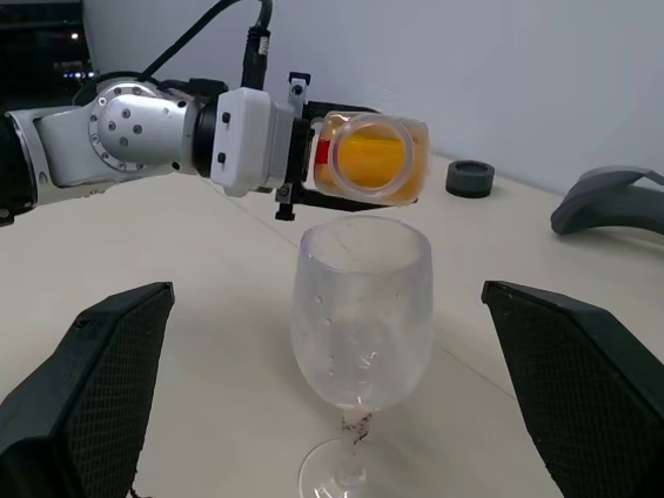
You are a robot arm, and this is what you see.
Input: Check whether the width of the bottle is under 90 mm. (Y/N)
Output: Y
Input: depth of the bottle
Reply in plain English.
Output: Close to 232 mm.
